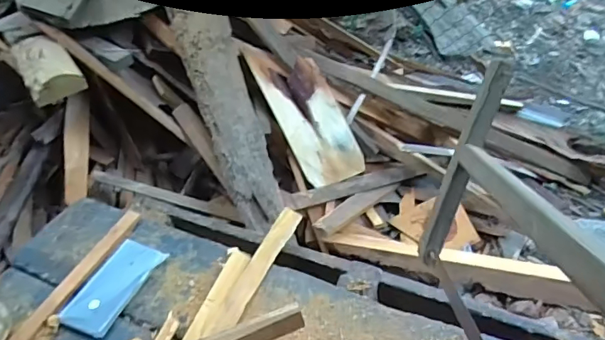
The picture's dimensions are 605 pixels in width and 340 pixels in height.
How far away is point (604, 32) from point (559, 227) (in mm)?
2333

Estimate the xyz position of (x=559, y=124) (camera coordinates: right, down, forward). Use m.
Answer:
(0.920, -0.163, 1.704)

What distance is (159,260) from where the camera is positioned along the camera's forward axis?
2.724ft

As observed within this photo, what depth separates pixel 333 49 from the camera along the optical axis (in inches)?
79.01

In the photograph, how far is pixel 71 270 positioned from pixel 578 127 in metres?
1.704

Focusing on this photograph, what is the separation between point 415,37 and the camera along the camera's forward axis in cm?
245.9

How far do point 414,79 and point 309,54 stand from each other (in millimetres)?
593

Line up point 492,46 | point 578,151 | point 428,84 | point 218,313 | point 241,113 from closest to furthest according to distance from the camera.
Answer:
point 218,313 < point 241,113 < point 578,151 < point 428,84 < point 492,46

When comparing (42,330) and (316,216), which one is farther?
(316,216)

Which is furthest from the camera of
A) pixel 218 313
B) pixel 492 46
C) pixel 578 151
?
pixel 492 46

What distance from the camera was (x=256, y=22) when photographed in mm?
1467

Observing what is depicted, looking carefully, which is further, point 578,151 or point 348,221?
point 578,151

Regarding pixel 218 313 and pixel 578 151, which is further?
pixel 578 151

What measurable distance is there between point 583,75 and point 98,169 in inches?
80.46

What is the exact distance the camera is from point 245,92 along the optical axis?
54.57 inches

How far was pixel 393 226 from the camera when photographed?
1.528 meters

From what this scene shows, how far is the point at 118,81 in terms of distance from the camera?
4.697ft

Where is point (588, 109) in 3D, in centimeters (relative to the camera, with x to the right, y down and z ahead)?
(115.9, -24.6, 192.9)

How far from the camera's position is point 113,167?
1.667 metres

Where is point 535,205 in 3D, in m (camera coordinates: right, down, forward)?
(0.207, 0.032, 0.424)

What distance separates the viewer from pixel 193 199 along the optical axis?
1.615 metres

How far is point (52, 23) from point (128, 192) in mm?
576

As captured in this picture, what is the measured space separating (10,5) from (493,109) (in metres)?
1.515
